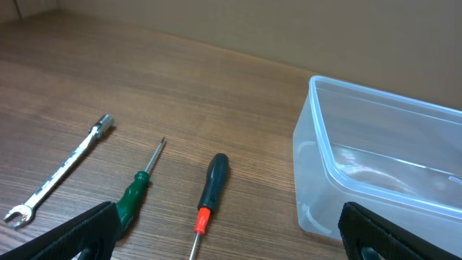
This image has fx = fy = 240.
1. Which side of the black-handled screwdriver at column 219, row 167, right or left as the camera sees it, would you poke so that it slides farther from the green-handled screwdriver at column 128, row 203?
Left.
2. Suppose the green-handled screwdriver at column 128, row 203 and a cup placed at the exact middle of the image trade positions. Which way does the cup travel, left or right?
Left.
